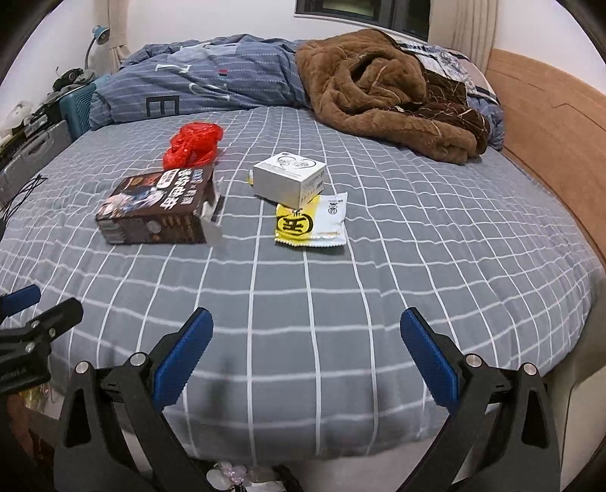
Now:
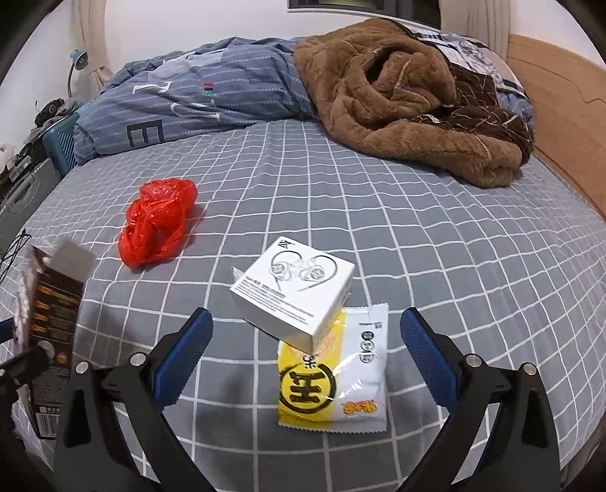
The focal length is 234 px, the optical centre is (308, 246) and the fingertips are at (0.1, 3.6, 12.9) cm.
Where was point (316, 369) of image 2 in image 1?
[300, 216]
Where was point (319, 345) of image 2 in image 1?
[303, 202]
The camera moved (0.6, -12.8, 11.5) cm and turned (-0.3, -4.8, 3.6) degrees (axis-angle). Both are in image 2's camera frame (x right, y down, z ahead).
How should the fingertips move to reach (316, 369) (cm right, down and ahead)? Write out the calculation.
Match in image 1: (300, 216)
Lens distortion: too large to triangulate
Estimated depth ≈ 15.6 cm
Right of the camera ≈ 0.6 cm
Down from the camera ≈ 9.1 cm
Offset = (right, down, depth) - fingertips = (0.6, 9.1, 15.6) - (0.1, 3.6, 12.9) = (0.5, 5.5, 2.7) cm
If I closed now, would that point be between the fingertips? no
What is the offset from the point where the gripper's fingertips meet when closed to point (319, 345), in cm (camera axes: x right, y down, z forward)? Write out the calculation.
Match in image 1: (303, 202)
Lens distortion: small
With the camera's turn undone = (303, 202) rotated by (0.3, 4.8, -3.6) degrees = (320, 200)
Parallax in y = 200 - 345 = -145 px
Pixels from centre = 200 - 246 = -46 px
Depth = (focal length × move down - pixels from centre × move ahead) / parallax = (234 × (-12.8) - (-46) × 11.5) / (-145) = (-2995.2 - (-529)) / (-145) = -2466.2 / (-145) = 17.0 cm
Right of the camera ≈ 0.9 cm
Down from the camera ≈ 7.7 cm
Offset = (right, down, depth) - fingertips = (0.9, 7.7, 17.0) - (0.1, 3.6, 12.9) = (0.8, 4.1, 4.1) cm
If I closed now, would that point be between the fingertips? no
